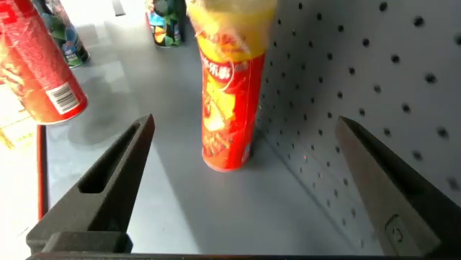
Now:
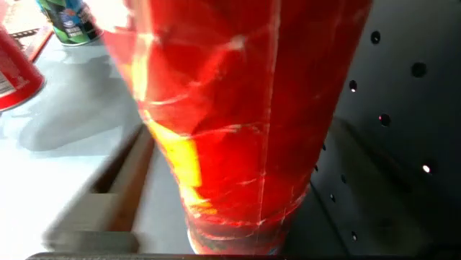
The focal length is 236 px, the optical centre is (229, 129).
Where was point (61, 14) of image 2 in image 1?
[63, 45]
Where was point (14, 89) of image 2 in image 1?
[78, 103]
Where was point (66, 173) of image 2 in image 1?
hidden
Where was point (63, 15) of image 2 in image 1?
[64, 46]
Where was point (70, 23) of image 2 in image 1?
[69, 51]
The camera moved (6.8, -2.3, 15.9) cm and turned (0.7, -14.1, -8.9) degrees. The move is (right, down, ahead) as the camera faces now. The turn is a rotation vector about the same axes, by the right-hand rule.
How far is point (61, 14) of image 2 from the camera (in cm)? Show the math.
Same point in image 1: (63, 45)
Lens distortion: small
Corrected for the turn = (63, 45) rotated by (-0.7, 14.1, 8.9) degrees = (151, 40)
Shift in x = 151 - 61 = 90 px
Pixels from centre = 151 - 229 = -78 px
Depth = (focal length · move right - pixels from centre · move ahead) / shift = (236 · 6.8 - (-78) · 15.9) / 90 = (1604.8 - (-1240.2)) / 90 = 2845 / 90 = 31.6 cm
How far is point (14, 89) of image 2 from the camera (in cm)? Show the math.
Same point in image 1: (78, 103)
Lens distortion: small
Corrected for the turn = (78, 103) rotated by (-0.7, 14.1, 8.9) degrees = (155, 92)
Shift in x = 155 - 14 = 141 px
Pixels from centre = 155 - 229 = -74 px
Depth = (focal length · move right - pixels from centre · move ahead) / shift = (236 · 6.8 - (-74) · 15.9) / 141 = (1604.8 - (-1176.6)) / 141 = 2781.4 / 141 = 19.7 cm
